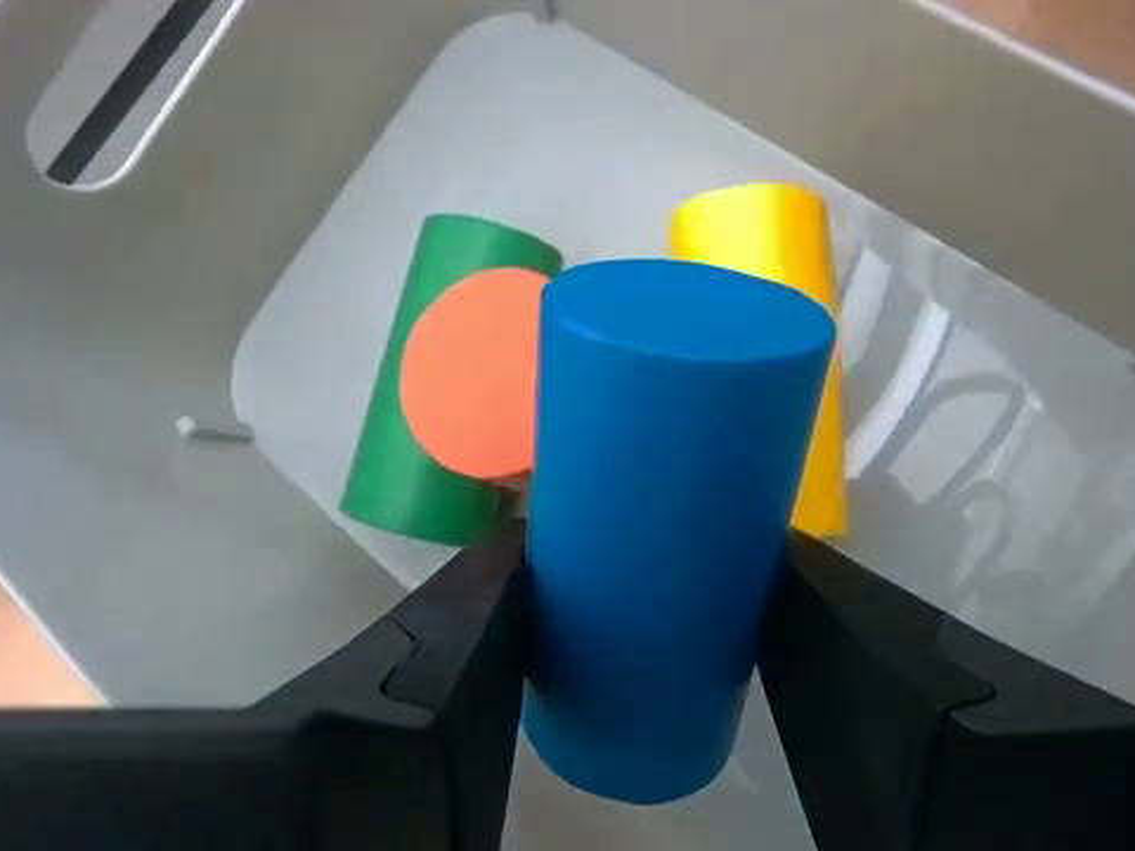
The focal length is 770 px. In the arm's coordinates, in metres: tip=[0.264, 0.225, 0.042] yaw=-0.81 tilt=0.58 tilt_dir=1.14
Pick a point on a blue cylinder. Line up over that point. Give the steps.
Blue cylinder: at (682, 450)
Going straight down, the gripper lands at: (634, 567)
Offset right in the image: about 0.010 m
Offset up in the image: about 0.011 m
Image right, in the arm's axes = (cos(yaw), sin(yaw)) = (cos(-0.81), sin(-0.81)) = (0.689, -0.724)
Image up, in the arm's axes = (-sin(yaw), cos(yaw)) = (0.724, 0.689)
Move = offset right * image right + offset up * image up = 0.010 * (0.689, -0.724) + 0.011 * (0.724, 0.689) = (0.015, 0.000) m
Goal = tip + move = (0.264, 0.225) + (0.015, 0.000) = (0.279, 0.225) m
Distance to move = sqrt(0.015^2 + 0.000^2) = 0.015 m
Lined up to begin with (within 0.02 m)? 0.015 < 0.02, so yes
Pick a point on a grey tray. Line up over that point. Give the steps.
Grey tray: at (17, 310)
Going straight down, the gripper lands at: (634, 567)
Offset right in the image: about -0.116 m
Offset up in the image: about 0.049 m
Image right, in the arm's axes = (cos(yaw), sin(yaw)) = (cos(-0.81), sin(-0.81)) = (0.689, -0.724)
Image up, in the arm's axes = (-sin(yaw), cos(yaw)) = (0.724, 0.689)
Move = offset right * image right + offset up * image up = -0.116 * (0.689, -0.724) + 0.049 * (0.724, 0.689) = (-0.044, 0.118) m
Goal = tip + move = (0.264, 0.225) + (-0.044, 0.118) = (0.220, 0.343) m
Distance to move = sqrt((-0.044)^2 + 0.118^2) = 0.126 m
Lined up to begin with (within 0.02 m)? 0.126 >= 0.02, so no
